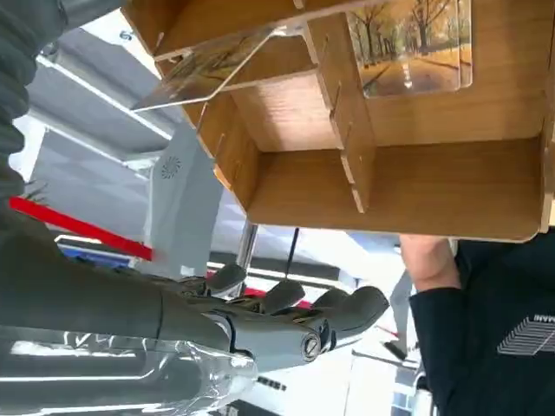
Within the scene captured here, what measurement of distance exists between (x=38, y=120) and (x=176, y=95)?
293.9 centimetres

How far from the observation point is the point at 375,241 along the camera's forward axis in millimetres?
3718

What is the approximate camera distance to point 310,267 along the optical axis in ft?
17.827

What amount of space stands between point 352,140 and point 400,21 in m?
0.066

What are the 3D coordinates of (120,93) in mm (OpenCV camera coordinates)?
(-847, -618, 2003)

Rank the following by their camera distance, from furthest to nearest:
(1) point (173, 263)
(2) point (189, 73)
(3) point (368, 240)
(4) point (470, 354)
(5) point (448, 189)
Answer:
(3) point (368, 240) → (1) point (173, 263) → (4) point (470, 354) → (5) point (448, 189) → (2) point (189, 73)

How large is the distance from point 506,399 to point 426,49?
0.677 meters

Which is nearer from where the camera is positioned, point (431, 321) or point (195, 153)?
point (431, 321)

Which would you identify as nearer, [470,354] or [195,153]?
[470,354]

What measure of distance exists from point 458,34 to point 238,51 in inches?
4.32

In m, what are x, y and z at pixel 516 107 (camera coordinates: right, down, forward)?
(0.130, -0.055, 0.204)

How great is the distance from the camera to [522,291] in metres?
0.690

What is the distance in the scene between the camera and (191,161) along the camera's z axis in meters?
1.372

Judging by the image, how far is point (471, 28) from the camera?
183 mm

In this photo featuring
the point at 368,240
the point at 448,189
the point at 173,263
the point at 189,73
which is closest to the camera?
the point at 189,73

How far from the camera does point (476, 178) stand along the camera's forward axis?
0.726ft

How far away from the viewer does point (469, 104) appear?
0.213m

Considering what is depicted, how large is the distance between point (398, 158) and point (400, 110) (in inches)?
1.30

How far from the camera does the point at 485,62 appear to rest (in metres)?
0.193

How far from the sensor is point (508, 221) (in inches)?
8.09

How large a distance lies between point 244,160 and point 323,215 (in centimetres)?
7.8

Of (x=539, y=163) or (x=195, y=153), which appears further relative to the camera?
(x=195, y=153)

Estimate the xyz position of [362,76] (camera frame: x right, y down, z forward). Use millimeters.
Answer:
(51, -78, 223)
